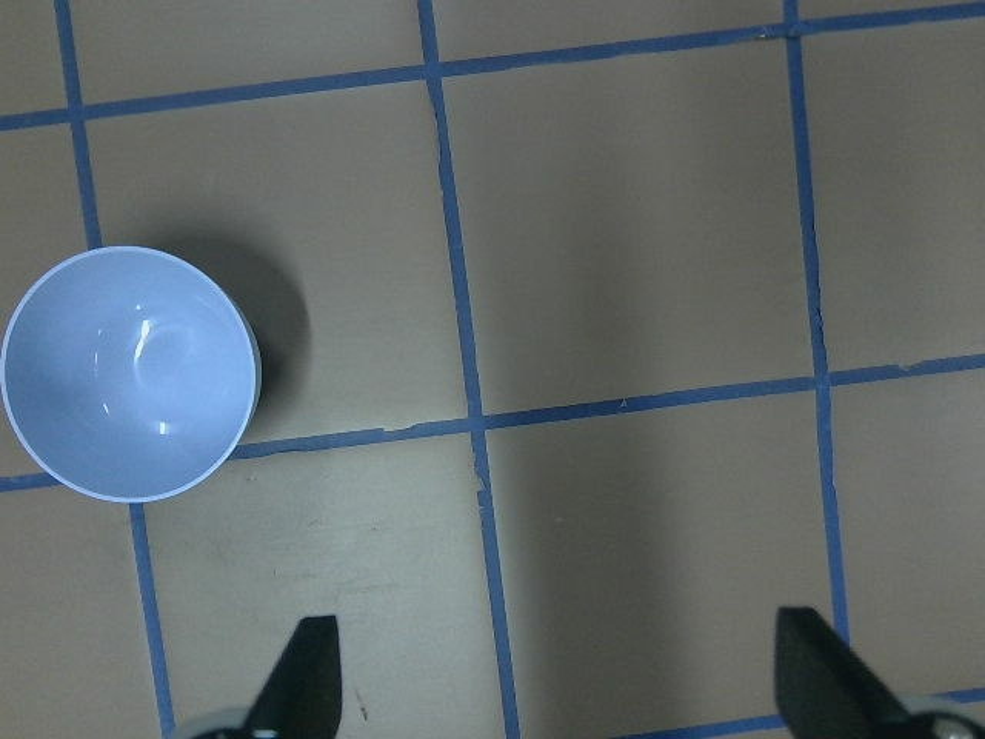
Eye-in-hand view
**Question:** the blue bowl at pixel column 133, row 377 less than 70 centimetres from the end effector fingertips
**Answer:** Yep

